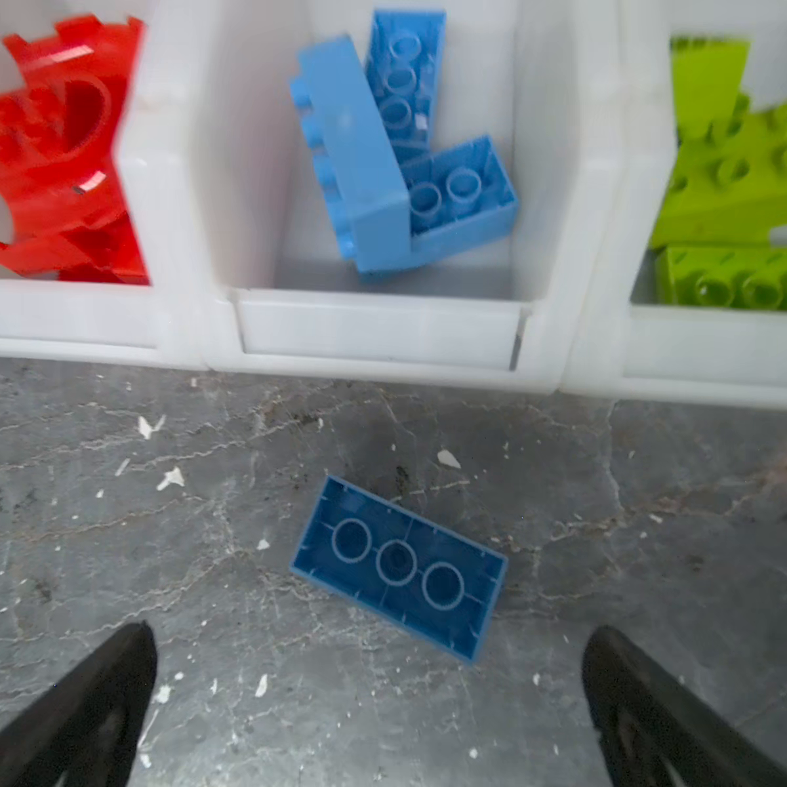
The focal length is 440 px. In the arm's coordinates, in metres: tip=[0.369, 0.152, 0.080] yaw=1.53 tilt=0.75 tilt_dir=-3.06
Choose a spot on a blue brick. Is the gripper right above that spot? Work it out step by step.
Blue brick: pixel (374, 553)
Going straight down, the gripper lands at: (384, 607)
Gap right in the picture: about -0.004 m
Gap up in the picture: about 0.015 m
Picture right, in the arm's axes = (cos(yaw), sin(yaw)) = (cos(1.53), sin(1.53)) = (0.041, 0.999)
Picture up, in the arm's axes = (-sin(yaw), cos(yaw)) = (-0.999, 0.041)
Move = gap right * picture right + gap up * picture up = -0.004 * (0.041, 0.999) + 0.015 * (-0.999, 0.041) = (-0.015, -0.003) m
New position = tip + move = (0.369, 0.152) + (-0.015, -0.003) = (0.354, 0.149) m
Distance to move = sqrt((-0.015)^2 + (-0.003)^2) = 0.015 m
Lined up (within 0.02 m)? 0.015 < 0.02, so yes
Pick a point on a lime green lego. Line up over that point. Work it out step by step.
Lime green lego: pixel (733, 277)
Going straight down, the gripper lands at: (384, 607)
Gap right in the picture: about 0.128 m
Gap up in the picture: about 0.104 m
Picture right, in the arm's axes = (cos(yaw), sin(yaw)) = (cos(1.53), sin(1.53)) = (0.041, 0.999)
Picture up, in the arm's axes = (-sin(yaw), cos(yaw)) = (-0.999, 0.041)
Move = gap right * picture right + gap up * picture up = 0.128 * (0.041, 0.999) + 0.104 * (-0.999, 0.041) = (-0.099, 0.132) m
New position = tip + move = (0.369, 0.152) + (-0.099, 0.132) = (0.270, 0.284) m
Distance to move = sqrt((-0.099)^2 + 0.132^2) = 0.165 m
Lined up before moving (within 0.02 m)? 0.165 >= 0.02, so no
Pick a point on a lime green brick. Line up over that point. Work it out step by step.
Lime green brick: pixel (707, 61)
Going straight down, the gripper lands at: (384, 607)
Gap right in the picture: about 0.098 m
Gap up in the picture: about 0.143 m
Picture right, in the arm's axes = (cos(yaw), sin(yaw)) = (cos(1.53), sin(1.53)) = (0.041, 0.999)
Picture up, in the arm's axes = (-sin(yaw), cos(yaw)) = (-0.999, 0.041)
Move = gap right * picture right + gap up * picture up = 0.098 * (0.041, 0.999) + 0.143 * (-0.999, 0.041) = (-0.139, 0.104) m
New position = tip + move = (0.369, 0.152) + (-0.139, 0.104) = (0.230, 0.256) m
Distance to move = sqrt((-0.139)^2 + 0.104^2) = 0.174 m
Lined up before moving (within 0.02 m)? 0.174 >= 0.02, so no
